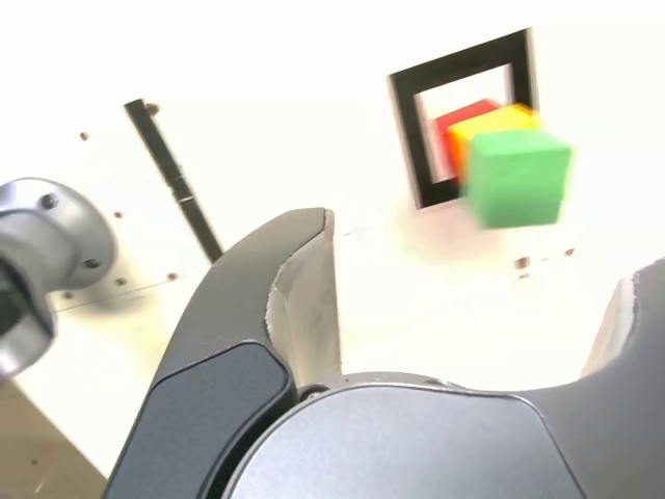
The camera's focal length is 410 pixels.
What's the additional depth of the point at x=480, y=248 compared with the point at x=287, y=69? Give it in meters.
0.065

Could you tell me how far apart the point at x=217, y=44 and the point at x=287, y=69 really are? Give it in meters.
0.050

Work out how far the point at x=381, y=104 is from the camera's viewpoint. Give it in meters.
0.292

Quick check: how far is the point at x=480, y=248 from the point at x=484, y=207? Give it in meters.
0.138

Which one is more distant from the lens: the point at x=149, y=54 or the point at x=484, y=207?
point at x=149, y=54

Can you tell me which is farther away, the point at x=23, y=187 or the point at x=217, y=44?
point at x=23, y=187

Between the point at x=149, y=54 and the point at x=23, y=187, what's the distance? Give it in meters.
0.155

